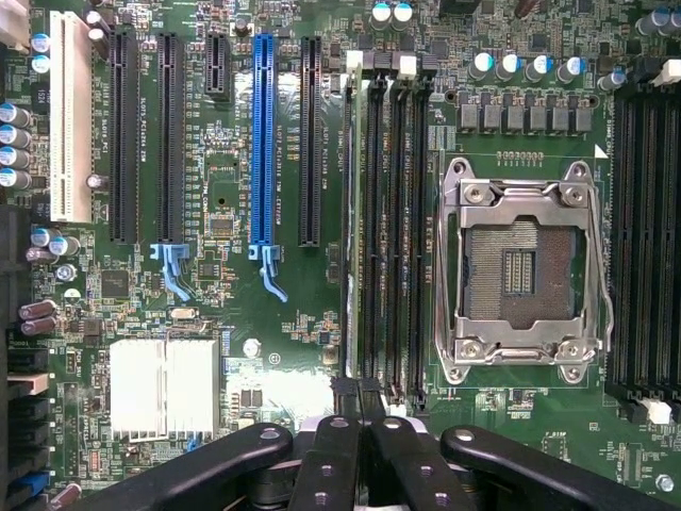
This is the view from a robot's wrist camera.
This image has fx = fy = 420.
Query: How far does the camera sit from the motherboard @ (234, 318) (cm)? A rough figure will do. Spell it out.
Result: Nineteen centimetres
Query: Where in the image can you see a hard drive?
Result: Hard drive not visible
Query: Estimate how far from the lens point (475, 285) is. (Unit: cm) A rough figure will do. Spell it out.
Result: Nineteen centimetres
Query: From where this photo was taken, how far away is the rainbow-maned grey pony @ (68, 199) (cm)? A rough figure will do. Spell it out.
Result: Not in frame
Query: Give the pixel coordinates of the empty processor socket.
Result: (520, 266)
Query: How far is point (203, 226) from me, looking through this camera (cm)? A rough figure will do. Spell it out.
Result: Nineteen centimetres
